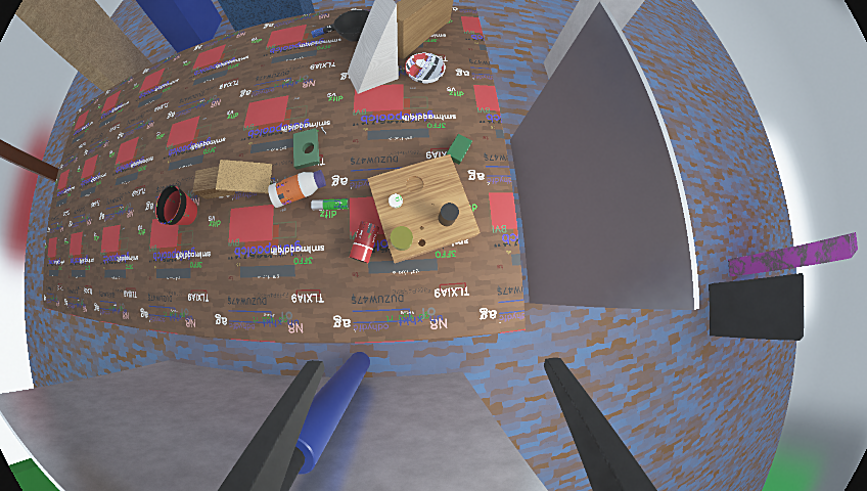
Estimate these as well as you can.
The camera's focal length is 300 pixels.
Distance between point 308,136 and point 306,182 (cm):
11.0 cm
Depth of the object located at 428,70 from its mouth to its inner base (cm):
2.5 cm
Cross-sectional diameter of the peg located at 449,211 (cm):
2.8 cm
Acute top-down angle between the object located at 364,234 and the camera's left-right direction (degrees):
74 deg
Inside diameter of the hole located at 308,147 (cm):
2.3 cm
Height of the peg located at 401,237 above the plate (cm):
2.4 cm
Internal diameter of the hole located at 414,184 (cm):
2.9 cm
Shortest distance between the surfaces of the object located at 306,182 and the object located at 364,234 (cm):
9.3 cm
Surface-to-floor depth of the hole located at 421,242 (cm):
0.9 cm
